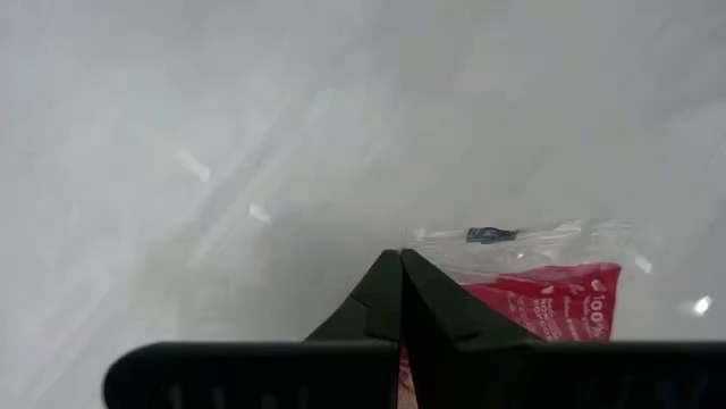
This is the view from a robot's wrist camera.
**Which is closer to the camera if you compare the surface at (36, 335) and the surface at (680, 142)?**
surface at (36, 335)

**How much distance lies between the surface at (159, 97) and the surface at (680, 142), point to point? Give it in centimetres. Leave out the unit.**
24.9

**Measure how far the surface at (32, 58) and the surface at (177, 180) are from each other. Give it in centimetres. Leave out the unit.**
6.5

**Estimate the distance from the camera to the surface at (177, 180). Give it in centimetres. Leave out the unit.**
13.4

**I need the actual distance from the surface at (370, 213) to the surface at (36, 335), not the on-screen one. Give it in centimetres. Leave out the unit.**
12.0

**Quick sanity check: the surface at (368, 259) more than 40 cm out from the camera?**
No.

